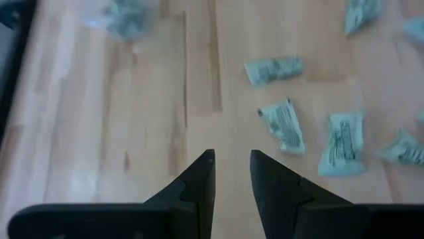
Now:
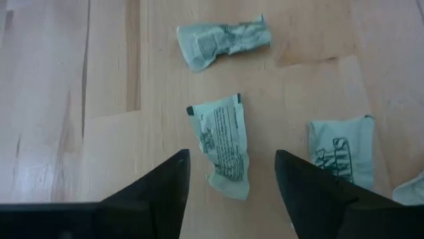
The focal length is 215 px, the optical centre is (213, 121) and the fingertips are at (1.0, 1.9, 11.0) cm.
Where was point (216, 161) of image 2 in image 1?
[283, 138]
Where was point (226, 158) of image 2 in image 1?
[288, 135]
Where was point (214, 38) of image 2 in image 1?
[267, 68]
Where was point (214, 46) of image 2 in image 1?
[267, 72]
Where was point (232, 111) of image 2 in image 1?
[286, 109]
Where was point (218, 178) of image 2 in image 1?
[285, 146]
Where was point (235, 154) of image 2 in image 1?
[293, 133]
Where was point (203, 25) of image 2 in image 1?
[260, 59]
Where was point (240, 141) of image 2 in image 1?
[294, 125]
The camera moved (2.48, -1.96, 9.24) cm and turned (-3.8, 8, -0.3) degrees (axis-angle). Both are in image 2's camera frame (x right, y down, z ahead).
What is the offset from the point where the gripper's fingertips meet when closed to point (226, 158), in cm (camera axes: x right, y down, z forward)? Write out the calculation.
Same point in image 1: (288, 135)
Lens distortion: small
With the camera's turn undone = (288, 135) rotated by (3.8, -8, 0.3) degrees = (256, 121)
Shift in y = 121 − 158 = -37 px
Pixels from centre = 121 − 121 = 0 px
Depth = (focal length × move down − pixels from centre × move ahead) / shift = (215 × (-1.96) − 0 × 9.24) / (-37) = (-421.4 − 0) / (-37) = -421.4 / (-37) = 11.4 cm
Right of the camera = (x − centre x) × depth / focal length = (226 − 213) × 11.4 / 215 = 0.7 cm
Down from the camera = (y − centre y) × depth / focal length = (158 − 121) × 11.4 / 215 = 2.0 cm
Offset = (right, down, depth) − fingertips = (0.7, 2.0, 11.4) − (1.0, 1.9, 11.0) = (-0.3, 0.1, 0.4) cm
Would closing now pinch that exact spot? yes
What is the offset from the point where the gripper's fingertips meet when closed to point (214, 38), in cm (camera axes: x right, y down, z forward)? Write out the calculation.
Same point in image 1: (267, 68)
Lens distortion: small
With the camera's turn undone = (267, 68) rotated by (3.8, -8, 0.3) degrees = (237, 54)
Shift in x = 237 − 214 = 23 px
Pixels from centre = 237 − 213 = 24 px
Depth = (focal length × move right − pixels from centre × move ahead) / shift = (215 × 2.48 − 24 × 9.24) / 23 = (533.2 − 221.76) / 23 = 311.44 / 23 = 13.5 cm
Right of the camera = (x − centre x) × depth / focal length = (214 − 213) × 13.5 / 215 = 0.1 cm
Down from the camera = (y − centre y) × depth / focal length = (38 − 121) × 13.5 / 215 = -5.2 cm
Offset = (right, down, depth) − fingertips = (0.1, -5.2, 13.5) − (1.0, 1.9, 11.0) = (-0.9, -7.1, 2.5) cm
Would closing now pinch that exact spot? no
